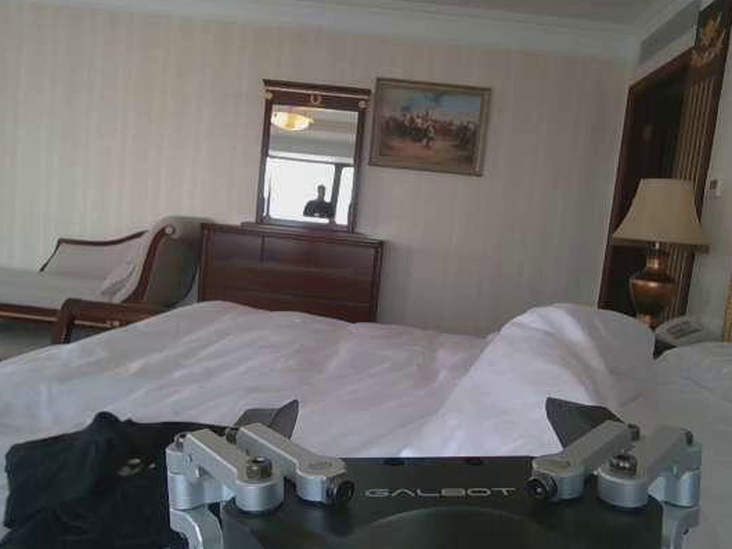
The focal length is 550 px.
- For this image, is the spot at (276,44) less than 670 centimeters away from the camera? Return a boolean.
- True
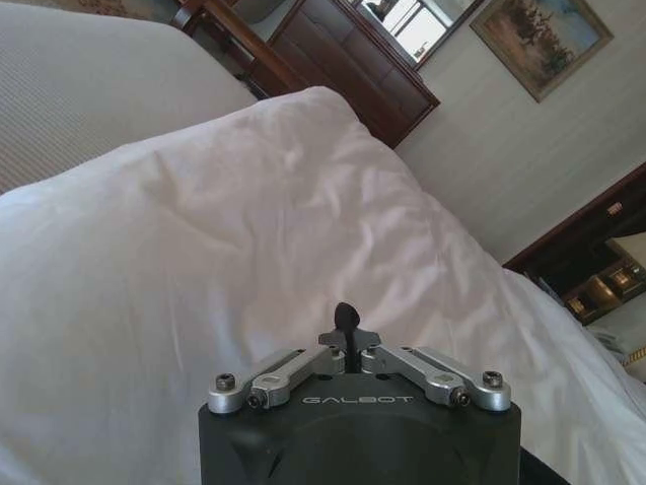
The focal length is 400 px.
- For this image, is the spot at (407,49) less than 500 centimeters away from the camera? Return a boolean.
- True
